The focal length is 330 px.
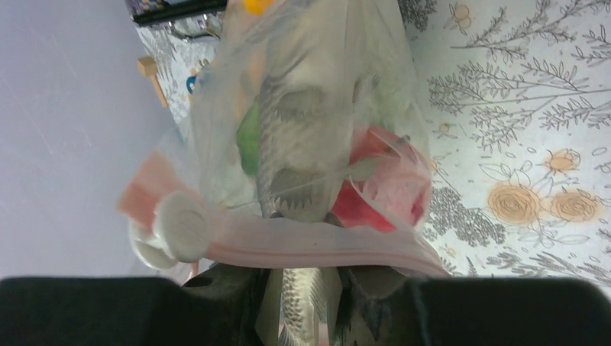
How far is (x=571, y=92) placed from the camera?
0.223 meters

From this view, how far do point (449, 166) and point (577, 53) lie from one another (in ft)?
0.416

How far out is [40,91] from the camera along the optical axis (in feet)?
1.949

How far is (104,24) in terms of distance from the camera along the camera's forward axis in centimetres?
65.4

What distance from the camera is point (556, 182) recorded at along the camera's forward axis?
0.830 feet

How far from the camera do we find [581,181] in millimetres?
242

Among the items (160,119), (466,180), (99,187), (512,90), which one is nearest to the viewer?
(512,90)

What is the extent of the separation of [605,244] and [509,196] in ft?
0.236

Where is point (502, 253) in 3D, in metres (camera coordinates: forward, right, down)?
(0.311, 0.188, 0.077)

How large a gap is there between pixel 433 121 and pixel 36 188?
0.688m

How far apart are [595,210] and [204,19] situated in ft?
1.431

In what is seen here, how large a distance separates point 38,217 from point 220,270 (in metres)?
0.712

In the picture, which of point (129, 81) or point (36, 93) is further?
point (129, 81)

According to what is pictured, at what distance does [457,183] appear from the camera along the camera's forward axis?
0.311m

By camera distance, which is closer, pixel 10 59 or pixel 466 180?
pixel 466 180

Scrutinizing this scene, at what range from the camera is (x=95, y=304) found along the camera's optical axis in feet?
0.104

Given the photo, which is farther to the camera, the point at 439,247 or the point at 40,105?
the point at 40,105

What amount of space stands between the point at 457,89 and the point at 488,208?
0.369 ft

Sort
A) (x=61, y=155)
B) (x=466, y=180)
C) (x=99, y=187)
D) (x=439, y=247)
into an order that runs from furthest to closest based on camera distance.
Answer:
1. (x=99, y=187)
2. (x=61, y=155)
3. (x=439, y=247)
4. (x=466, y=180)

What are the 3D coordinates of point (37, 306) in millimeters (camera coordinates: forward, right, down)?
(32, -26, 13)

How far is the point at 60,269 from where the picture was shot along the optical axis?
64.0cm

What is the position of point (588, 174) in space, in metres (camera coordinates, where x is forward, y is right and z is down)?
(0.237, 0.205, 0.001)

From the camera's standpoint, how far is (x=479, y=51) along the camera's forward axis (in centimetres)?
25.0
